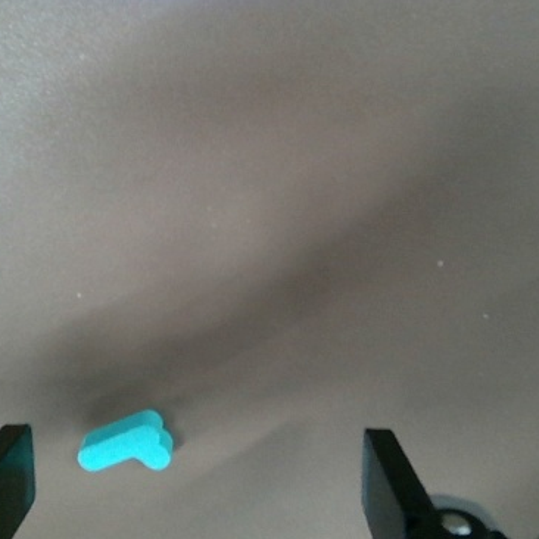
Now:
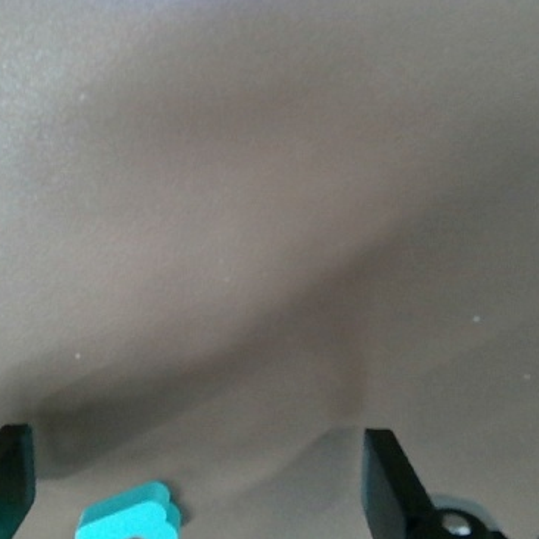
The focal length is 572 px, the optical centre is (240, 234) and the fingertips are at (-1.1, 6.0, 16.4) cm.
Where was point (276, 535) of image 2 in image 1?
[261, 461]
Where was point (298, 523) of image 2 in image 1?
[280, 449]
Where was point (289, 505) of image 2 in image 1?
[272, 433]
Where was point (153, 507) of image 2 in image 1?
[148, 431]
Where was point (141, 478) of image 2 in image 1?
[136, 406]
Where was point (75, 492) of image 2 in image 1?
[77, 419]
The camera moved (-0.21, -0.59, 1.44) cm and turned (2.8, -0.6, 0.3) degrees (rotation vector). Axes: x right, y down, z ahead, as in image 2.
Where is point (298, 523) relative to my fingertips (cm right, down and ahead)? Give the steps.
In image 1: (280, 449)
Lens distortion: small
Without the rotation = (280, 449) rotated by (-2.8, 0.6, -0.3) degrees = (288, 481)
Disparity in y = 481 - 523 = -42 px
Pixels from centre = 481 - 234 = 247 px
Depth = (focal length * move down - pixels from centre * move ahead) / disparity = (572 * (-0.59) - 247 * 1.44) / (-42) = (-337.48 - 355.68) / (-42) = -693.16 / (-42) = 16.5 cm
Right of the camera = (x - centre x) * depth / focal length = (298 - 240) * 16.5 / 572 = 1.7 cm
Down from the camera = (y - centre y) * depth / focal length = (523 - 234) * 16.5 / 572 = 8.3 cm
Offset = (right, down, depth) - fingertips = (1.7, 8.3, 16.5) - (-1.1, 6.0, 16.4) = (2.8, 2.3, 0.1) cm
If I closed now, would that point be between the fingertips? no
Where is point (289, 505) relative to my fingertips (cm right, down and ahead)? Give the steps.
In image 1: (272, 433)
Lens distortion: small
Without the rotation = (272, 433) rotated by (-2.8, 0.6, -0.3) degrees = (280, 465)
Disparity in y = 465 - 505 = -40 px
Pixels from centre = 465 - 234 = 231 px
Depth = (focal length * move down - pixels from centre * move ahead) / disparity = (572 * (-0.59) - 231 * 1.44) / (-40) = (-337.48 - 332.64) / (-40) = -670.12 / (-40) = 16.8 cm
Right of the camera = (x - centre x) * depth / focal length = (289 - 240) * 16.8 / 572 = 1.4 cm
Down from the camera = (y - centre y) * depth / focal length = (505 - 234) * 16.8 / 572 = 8.0 cm
Offset = (right, down, depth) - fingertips = (1.4, 8.0, 16.8) - (-1.1, 6.0, 16.4) = (2.5, 2.0, 0.4) cm
If I closed now, would that point be between the fingertips? no
